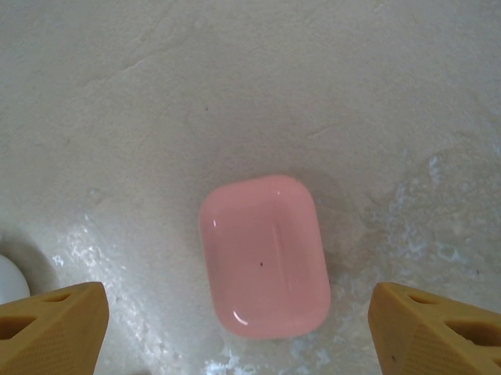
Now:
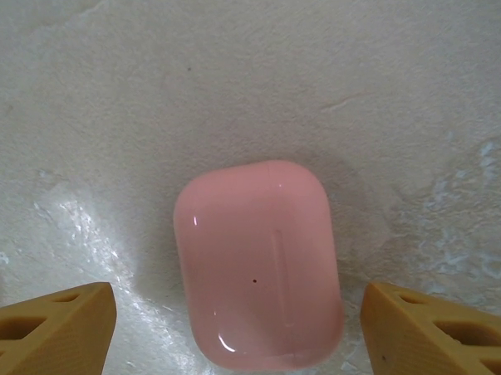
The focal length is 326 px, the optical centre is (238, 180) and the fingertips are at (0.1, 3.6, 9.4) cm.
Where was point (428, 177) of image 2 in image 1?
[391, 185]
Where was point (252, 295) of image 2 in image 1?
[259, 276]
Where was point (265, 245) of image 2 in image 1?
[268, 237]
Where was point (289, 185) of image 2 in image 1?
[285, 192]
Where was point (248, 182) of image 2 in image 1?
[253, 191]
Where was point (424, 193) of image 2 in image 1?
[389, 197]
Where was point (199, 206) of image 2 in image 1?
[217, 211]
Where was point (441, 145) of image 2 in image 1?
[399, 160]
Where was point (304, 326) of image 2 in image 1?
[299, 299]
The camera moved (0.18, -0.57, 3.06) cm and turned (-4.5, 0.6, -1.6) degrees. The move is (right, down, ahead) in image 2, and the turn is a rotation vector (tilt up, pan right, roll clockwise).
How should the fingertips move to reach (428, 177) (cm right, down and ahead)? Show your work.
Same point in image 1: (391, 185)
Lens distortion: small
With the camera's turn undone = (391, 185) rotated by (4.5, -0.6, 1.6) degrees = (387, 164)
Parallax in x = 387 - 428 = -41 px
Pixels from centre = 387 - 238 = 149 px
Depth = (focal length * move right - pixels from centre * move ahead) / parallax = (326 * 0.18 - 149 * 3.06) / (-41) = (58.68 - 455.94) / (-41) = -397.26 / (-41) = 9.7 cm
Right of the camera = (x - centre x) * depth / focal length = (428 - 238) * 9.7 / 326 = 5.7 cm
Down from the camera = (y - centre y) * depth / focal length = (177 - 180) * 9.7 / 326 = -0.1 cm
Offset = (right, down, depth) - fingertips = (5.7, -0.1, 9.7) - (0.1, 3.6, 9.4) = (5.6, -3.7, 0.3) cm
Between the fingers? no
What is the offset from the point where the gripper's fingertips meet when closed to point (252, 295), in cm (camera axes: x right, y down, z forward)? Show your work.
Same point in image 1: (259, 276)
Lens distortion: small
With the camera's turn undone = (259, 276) rotated by (4.5, -0.6, 1.6) degrees = (253, 249)
Parallax in y = 249 - 295 = -46 px
Pixels from centre = 249 - 180 = 69 px
Depth = (focal length * move down - pixels from centre * move ahead) / parallax = (326 * (-0.57) - 69 * 3.06) / (-46) = (-185.82 - 211.14) / (-46) = -396.96 / (-46) = 8.6 cm
Right of the camera = (x - centre x) * depth / focal length = (252 - 238) * 8.6 / 326 = 0.4 cm
Down from the camera = (y - centre y) * depth / focal length = (295 - 180) * 8.6 / 326 = 3.0 cm
Offset = (right, down, depth) - fingertips = (0.4, 3.0, 8.6) - (0.1, 3.6, 9.4) = (0.3, -0.6, -0.8) cm
Between the fingers? yes
